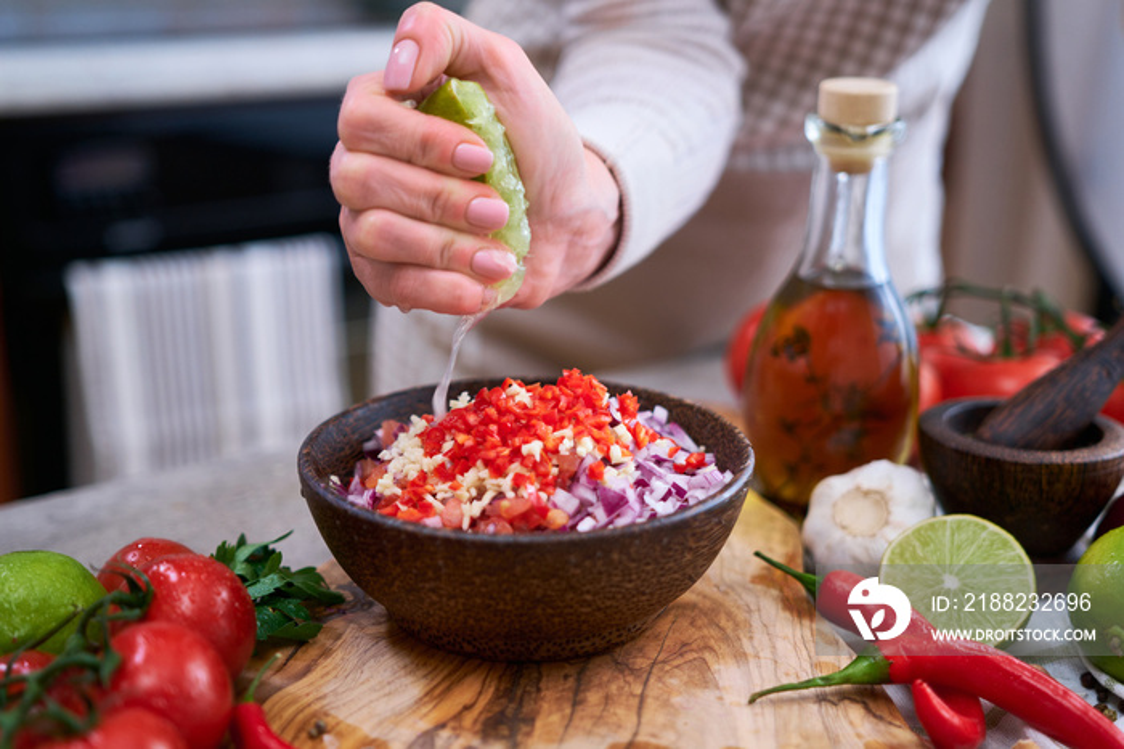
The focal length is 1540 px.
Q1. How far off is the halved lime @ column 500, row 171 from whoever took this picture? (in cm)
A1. 51.8cm

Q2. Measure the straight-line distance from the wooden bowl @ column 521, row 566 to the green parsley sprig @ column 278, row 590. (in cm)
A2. 10.9cm

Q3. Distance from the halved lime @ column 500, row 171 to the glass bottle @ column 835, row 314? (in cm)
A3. 17.6cm

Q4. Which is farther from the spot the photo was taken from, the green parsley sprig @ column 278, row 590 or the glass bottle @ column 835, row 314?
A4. The glass bottle

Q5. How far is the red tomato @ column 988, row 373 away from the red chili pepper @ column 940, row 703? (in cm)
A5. 27.3cm

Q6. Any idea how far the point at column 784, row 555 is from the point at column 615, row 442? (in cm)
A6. 10.7cm

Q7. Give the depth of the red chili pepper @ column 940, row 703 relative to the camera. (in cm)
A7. 48.7cm

